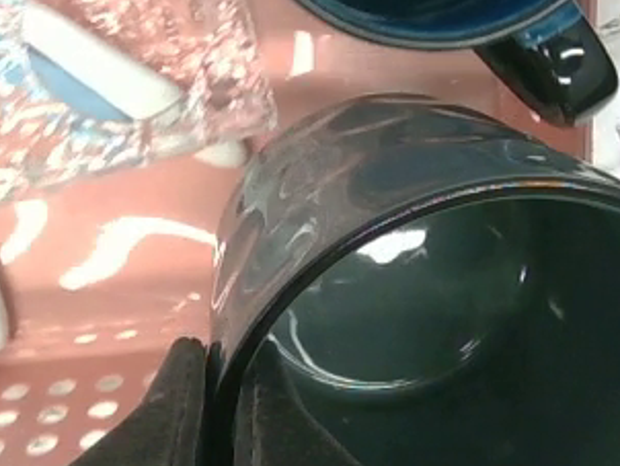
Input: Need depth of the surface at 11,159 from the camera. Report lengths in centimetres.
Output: Maybe 16.8 cm.
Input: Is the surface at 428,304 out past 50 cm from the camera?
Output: No.
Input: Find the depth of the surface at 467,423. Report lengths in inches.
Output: I'd estimate 7.5 in.
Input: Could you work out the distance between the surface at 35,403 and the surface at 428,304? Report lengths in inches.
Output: Roughly 4.9 in.
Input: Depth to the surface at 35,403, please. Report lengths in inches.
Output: It's about 9.4 in away.
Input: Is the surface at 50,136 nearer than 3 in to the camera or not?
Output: No.
